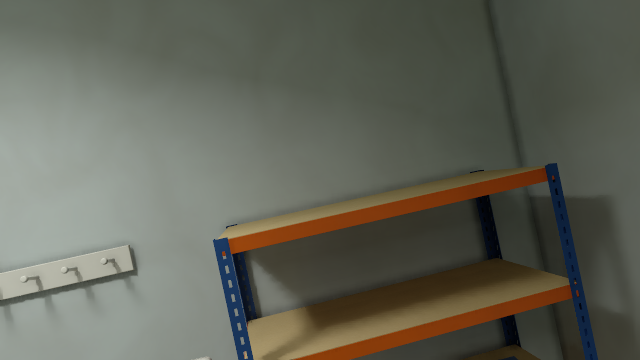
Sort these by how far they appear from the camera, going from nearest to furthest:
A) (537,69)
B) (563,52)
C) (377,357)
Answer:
(563,52)
(537,69)
(377,357)

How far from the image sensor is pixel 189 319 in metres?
1.542

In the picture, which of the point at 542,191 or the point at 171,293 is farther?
the point at 542,191

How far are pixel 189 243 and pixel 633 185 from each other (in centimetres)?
143.6

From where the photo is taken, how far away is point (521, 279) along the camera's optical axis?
136.9 centimetres

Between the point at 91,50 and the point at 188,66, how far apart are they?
1.109 ft

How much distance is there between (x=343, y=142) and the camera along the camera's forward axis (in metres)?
1.636

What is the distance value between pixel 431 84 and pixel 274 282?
3.220 feet

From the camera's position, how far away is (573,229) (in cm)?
152.3

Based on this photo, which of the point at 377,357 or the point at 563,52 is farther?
the point at 377,357

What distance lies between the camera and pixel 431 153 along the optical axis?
66.29 inches

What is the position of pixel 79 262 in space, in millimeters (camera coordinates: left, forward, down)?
(835, 1480, 286)

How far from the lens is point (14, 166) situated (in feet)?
4.841

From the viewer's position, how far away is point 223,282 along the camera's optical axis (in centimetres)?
110.5

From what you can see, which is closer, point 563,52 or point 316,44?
point 563,52

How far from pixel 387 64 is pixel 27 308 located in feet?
5.146

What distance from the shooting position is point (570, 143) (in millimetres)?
1450

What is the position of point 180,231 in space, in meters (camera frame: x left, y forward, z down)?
(0.506, 1.546, 0.187)

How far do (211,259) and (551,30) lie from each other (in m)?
1.420

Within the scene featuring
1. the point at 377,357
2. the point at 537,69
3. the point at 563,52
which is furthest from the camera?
the point at 377,357

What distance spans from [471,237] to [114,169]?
54.10 inches

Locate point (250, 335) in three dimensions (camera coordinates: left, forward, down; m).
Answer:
(0.226, 1.385, 0.505)

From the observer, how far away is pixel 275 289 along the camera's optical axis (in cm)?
158.7
